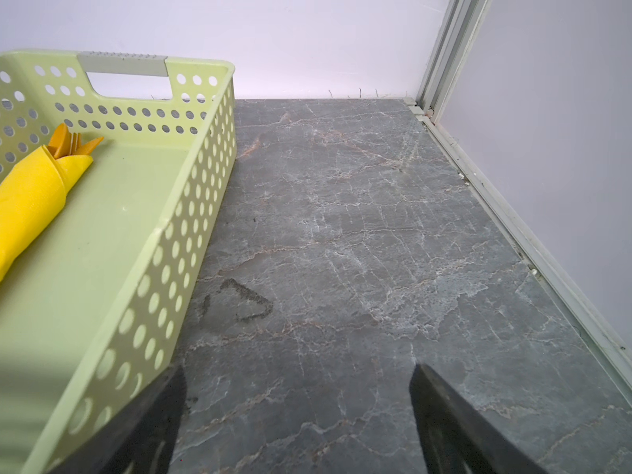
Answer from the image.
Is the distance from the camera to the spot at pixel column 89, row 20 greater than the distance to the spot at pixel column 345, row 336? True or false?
True.
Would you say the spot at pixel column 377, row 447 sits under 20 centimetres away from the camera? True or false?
True.
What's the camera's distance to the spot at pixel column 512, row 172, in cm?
31.7 centimetres.
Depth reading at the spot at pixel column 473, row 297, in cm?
21.0 centimetres.
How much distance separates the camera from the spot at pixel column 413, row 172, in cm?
29.9 centimetres.
